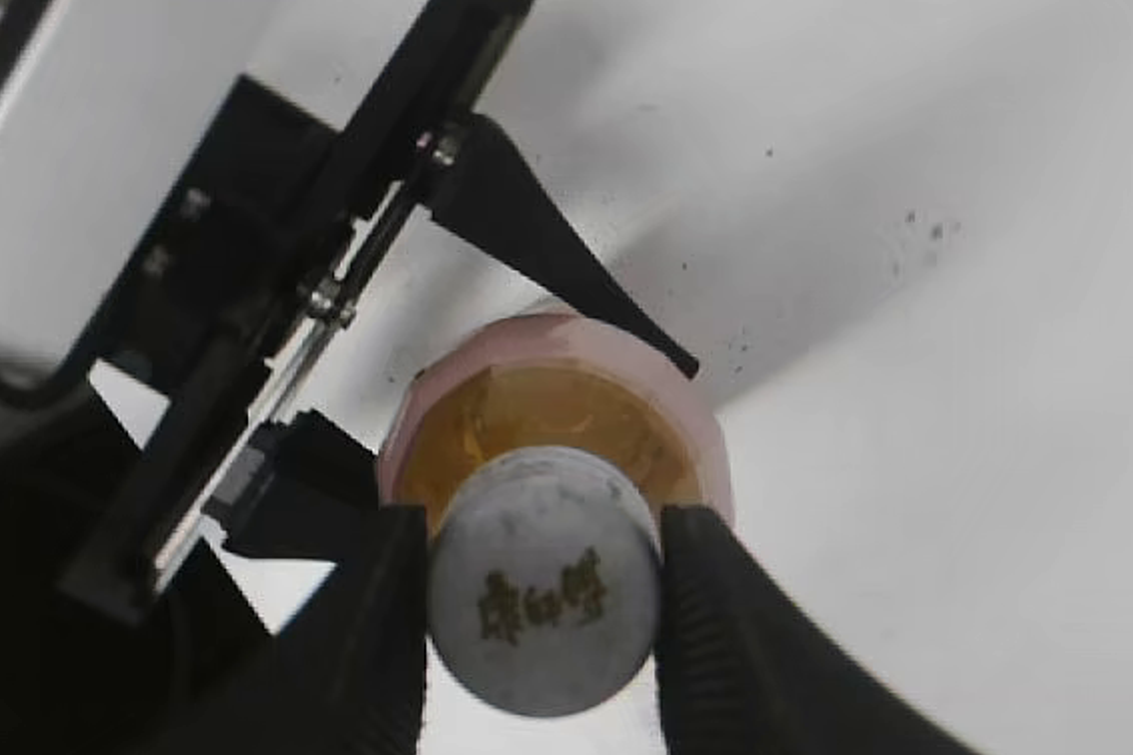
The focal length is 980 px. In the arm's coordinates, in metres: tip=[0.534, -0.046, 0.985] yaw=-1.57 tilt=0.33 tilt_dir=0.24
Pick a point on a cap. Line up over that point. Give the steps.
Cap: pixel (541, 599)
Spot straight below the gripper: (547, 583)
Offset right in the picture ≈ 0.000 m
Offset up in the picture ≈ 0.002 m
Picture right, in the arm's axes = (cos(yaw), sin(yaw)) = (cos(-1.57), sin(-1.57)) = (0.001, -1.000)
Picture up, in the arm's axes = (-sin(yaw), cos(yaw)) = (1.000, 0.001)
Move = offset right × picture right + offset up × picture up = 0.000 × (0.001, -1.000) + 0.002 × (1.000, 0.001) = (0.002, 0.000) m
New position = tip + move = (0.534, -0.046) + (0.002, 0.000) = (0.536, -0.046) m
Distance to move = √(0.002² + 0.000²) = 0.002 m
Lined up before the move (within 0.02 m)? 0.002 < 0.02, so yes
